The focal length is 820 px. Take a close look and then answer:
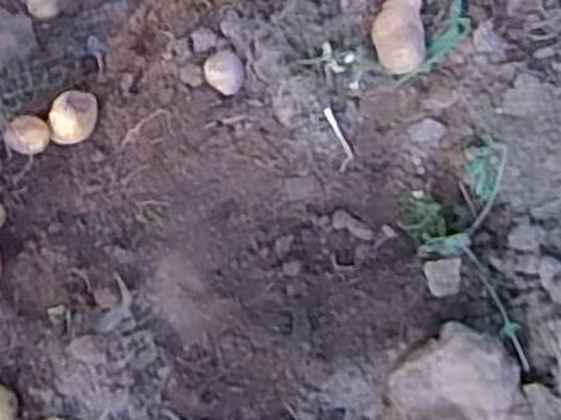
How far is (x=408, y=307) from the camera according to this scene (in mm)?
381

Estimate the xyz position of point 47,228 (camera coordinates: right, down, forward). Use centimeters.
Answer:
(-11.2, 0.9, 38.8)

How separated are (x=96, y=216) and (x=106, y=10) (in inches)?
5.15

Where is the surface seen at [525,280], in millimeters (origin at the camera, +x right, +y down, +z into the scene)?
(110, 31, 375)

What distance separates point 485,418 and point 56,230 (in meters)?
0.211

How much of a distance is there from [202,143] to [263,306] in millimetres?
83

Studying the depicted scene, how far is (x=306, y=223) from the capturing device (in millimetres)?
401

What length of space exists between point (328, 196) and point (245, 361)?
91 mm

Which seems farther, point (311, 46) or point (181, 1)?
point (181, 1)

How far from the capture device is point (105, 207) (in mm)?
397

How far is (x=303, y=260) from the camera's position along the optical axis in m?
0.396

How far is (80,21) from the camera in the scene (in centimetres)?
45.3

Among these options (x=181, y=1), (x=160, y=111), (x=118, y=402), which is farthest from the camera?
(x=181, y=1)

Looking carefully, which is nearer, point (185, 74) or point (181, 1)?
point (185, 74)

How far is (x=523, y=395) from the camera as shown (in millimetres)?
355

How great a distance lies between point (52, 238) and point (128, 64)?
0.319ft

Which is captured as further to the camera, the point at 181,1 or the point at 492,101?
the point at 181,1

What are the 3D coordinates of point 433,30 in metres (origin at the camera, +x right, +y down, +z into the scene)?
(0.074, -0.087, 0.397)

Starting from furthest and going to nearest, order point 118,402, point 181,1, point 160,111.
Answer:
point 181,1, point 160,111, point 118,402

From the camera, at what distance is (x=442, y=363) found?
1.164 feet

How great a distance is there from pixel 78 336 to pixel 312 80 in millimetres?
159

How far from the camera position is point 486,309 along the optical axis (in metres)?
0.373

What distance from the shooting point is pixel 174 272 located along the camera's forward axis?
0.385m
